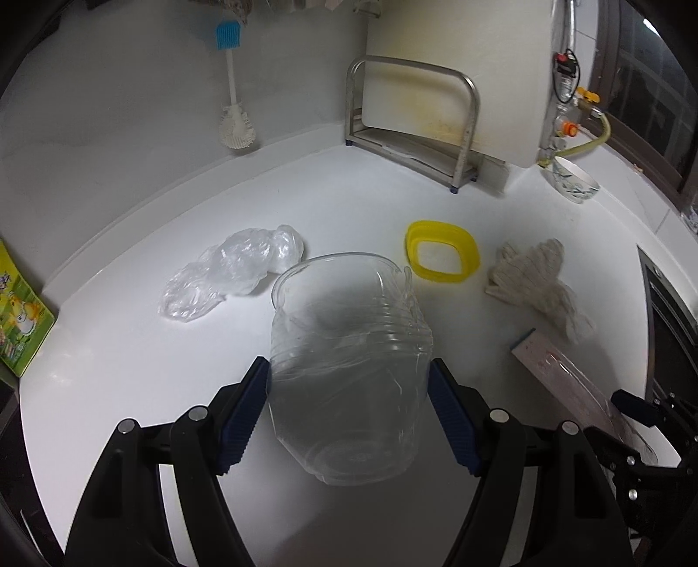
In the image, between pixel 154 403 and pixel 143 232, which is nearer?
pixel 154 403

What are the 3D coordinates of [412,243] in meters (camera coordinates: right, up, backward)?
(0.063, 0.049, -0.258)

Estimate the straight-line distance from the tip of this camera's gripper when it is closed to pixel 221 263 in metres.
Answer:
0.122

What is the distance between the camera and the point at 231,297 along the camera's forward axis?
8.64 inches

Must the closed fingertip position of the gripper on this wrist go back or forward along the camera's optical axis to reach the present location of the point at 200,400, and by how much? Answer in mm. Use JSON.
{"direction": "forward", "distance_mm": 31}

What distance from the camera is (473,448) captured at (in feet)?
0.211

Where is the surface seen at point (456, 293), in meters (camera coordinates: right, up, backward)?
(0.098, -0.001, -0.228)

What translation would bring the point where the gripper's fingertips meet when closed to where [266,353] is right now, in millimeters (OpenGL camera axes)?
(-61, -11, -58)

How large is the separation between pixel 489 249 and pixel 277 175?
0.986 ft

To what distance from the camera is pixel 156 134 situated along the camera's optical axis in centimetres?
21.1

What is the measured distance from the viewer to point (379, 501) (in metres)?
0.128

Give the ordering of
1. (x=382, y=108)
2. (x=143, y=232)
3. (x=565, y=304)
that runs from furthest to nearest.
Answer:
(x=382, y=108) > (x=143, y=232) > (x=565, y=304)

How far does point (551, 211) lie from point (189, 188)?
553 millimetres

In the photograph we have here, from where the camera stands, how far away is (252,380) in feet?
0.312

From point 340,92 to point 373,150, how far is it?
0.118 m

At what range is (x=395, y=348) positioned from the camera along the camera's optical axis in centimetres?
11.5

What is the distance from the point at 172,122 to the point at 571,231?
0.583m

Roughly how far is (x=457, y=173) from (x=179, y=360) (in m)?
0.380

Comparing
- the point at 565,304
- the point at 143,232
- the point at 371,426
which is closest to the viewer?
the point at 371,426

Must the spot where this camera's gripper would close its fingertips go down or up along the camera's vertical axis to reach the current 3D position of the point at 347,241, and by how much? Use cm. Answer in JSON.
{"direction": "up", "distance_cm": 8.6}

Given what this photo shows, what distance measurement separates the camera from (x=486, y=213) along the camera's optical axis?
12.26 inches

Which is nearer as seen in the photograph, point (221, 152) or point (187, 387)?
point (187, 387)

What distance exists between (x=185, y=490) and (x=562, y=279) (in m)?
0.362

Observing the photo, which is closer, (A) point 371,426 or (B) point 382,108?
(A) point 371,426

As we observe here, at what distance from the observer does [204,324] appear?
201 mm

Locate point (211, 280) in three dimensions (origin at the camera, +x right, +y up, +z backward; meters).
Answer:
(-0.107, 0.010, -0.189)

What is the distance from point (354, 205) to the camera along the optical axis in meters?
0.305
